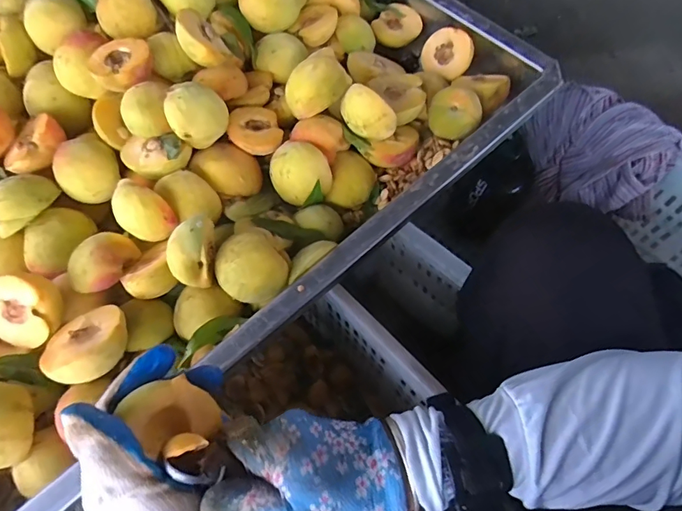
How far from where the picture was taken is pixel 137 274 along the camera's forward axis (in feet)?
1.280

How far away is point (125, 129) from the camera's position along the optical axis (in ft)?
1.423

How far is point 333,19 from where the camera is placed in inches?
20.21

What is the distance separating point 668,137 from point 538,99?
0.289 m

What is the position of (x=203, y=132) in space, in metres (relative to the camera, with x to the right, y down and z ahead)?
(-0.126, -0.113, 0.418)

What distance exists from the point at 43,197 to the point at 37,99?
0.123 meters

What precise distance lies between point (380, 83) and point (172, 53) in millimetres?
212

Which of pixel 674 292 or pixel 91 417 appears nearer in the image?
pixel 91 417

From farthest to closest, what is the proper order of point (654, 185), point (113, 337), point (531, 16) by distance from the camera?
1. point (531, 16)
2. point (654, 185)
3. point (113, 337)

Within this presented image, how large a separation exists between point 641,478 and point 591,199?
1.665 feet

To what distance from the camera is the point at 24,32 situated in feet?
1.564

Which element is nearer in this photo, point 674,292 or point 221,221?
point 221,221

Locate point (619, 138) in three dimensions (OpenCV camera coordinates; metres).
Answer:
(0.387, -0.163, 0.633)

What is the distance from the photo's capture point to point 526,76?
494 mm

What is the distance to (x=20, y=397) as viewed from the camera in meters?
0.347

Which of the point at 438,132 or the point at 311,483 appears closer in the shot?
the point at 311,483

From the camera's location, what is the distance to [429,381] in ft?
1.668

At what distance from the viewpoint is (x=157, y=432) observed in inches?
11.16

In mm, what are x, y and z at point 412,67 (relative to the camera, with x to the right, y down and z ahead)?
(87, -229, 553)

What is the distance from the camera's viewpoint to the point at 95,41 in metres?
0.454

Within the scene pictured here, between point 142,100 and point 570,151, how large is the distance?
1.911 feet

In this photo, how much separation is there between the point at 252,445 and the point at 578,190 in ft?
2.044

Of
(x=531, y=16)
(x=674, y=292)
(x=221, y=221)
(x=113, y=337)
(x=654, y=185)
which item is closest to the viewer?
(x=113, y=337)
